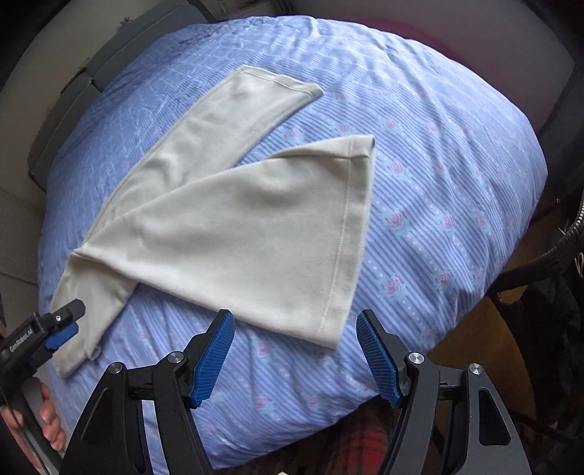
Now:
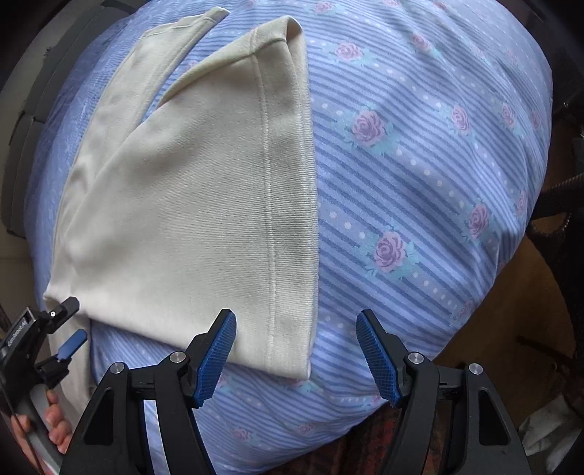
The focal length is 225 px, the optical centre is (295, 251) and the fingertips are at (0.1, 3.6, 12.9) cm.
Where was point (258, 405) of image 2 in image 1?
[286, 375]
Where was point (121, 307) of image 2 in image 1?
[196, 285]
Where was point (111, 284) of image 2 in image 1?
[188, 265]
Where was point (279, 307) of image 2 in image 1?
[333, 302]
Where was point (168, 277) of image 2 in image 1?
[252, 272]
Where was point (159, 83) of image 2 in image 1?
[265, 131]
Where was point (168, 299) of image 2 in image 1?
[247, 288]
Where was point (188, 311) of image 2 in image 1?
[263, 298]
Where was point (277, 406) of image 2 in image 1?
[302, 376]
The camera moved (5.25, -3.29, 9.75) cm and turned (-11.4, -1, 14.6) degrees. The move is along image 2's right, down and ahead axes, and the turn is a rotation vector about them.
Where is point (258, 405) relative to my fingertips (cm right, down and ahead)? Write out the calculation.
Same point in image 1: (286, 375)
Lens distortion: too large to triangulate
Depth by eye ≈ 14.7 cm
Right of the camera ≈ -3.0 cm
Down from the camera ≈ 12.3 cm
From the fingertips = (right, down, depth) - fingertips = (-3.0, 12.3, 14.7) - (0.1, 3.6, 12.9) = (-3.1, 8.7, 1.8) cm
Would the fingertips close on that exact spot? no
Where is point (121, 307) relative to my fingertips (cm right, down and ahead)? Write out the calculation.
Same point in image 1: (196, 285)
Lens distortion: too large to triangulate
Depth by eye ≈ 15.6 cm
Right of the camera ≈ -16.0 cm
Down from the camera ≈ 5.2 cm
From the fingertips = (right, down, depth) - fingertips = (-16.0, 5.2, 15.6) - (0.1, 3.6, 12.9) = (-16.1, 1.6, 2.7) cm
Would the fingertips close on that exact spot? no
